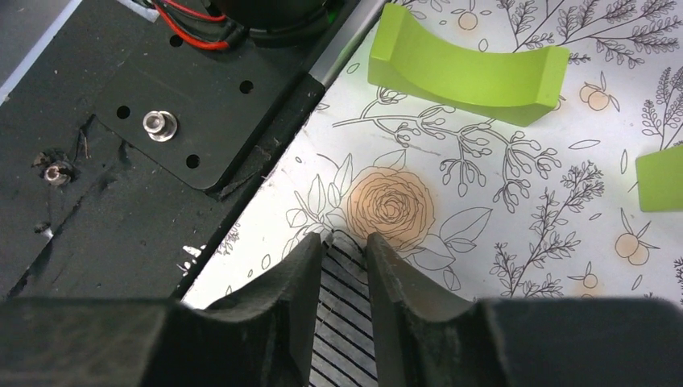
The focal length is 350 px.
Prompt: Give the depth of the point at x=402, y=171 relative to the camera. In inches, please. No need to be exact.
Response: 6in

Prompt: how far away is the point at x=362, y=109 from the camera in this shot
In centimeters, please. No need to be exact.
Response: 16cm

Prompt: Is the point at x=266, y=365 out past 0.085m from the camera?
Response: nope

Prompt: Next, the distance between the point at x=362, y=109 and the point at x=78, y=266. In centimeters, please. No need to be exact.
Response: 15cm

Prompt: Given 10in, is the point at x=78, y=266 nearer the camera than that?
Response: yep

